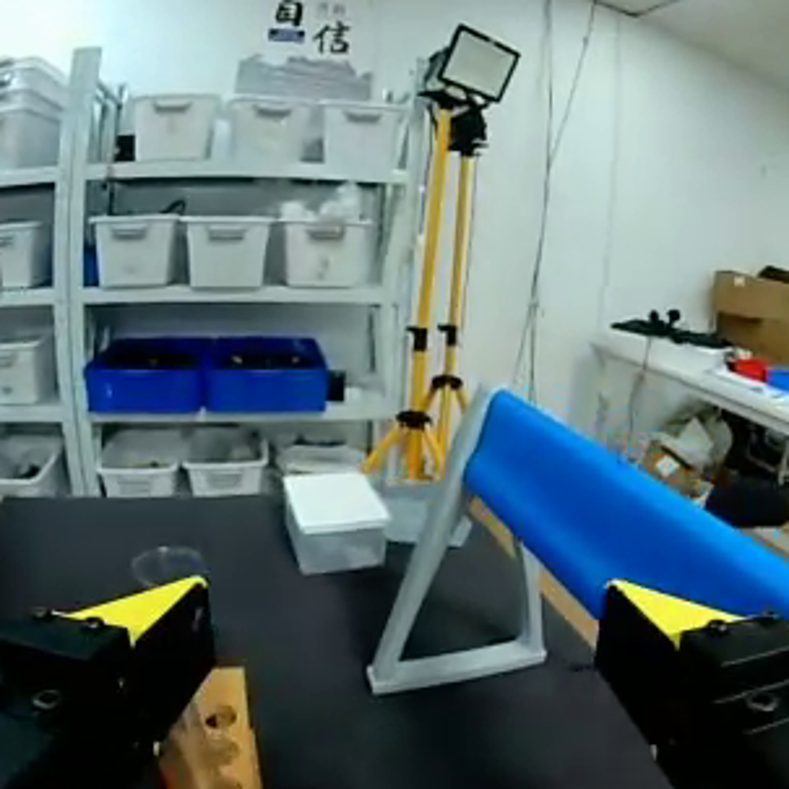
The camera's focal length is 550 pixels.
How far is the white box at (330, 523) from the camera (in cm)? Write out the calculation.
Real span ~ 11.0 cm
Endpoints: (287, 527), (385, 520)
Span in the image = sqrt((385 - 287)**2 + (527 - 520)**2) = 98 px
Depth = focal length * real span / span in the image = 550 * 11.0 / 98 = 61.7 cm
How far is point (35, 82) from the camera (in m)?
1.35
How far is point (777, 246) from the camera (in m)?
3.13
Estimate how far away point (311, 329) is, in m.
2.38
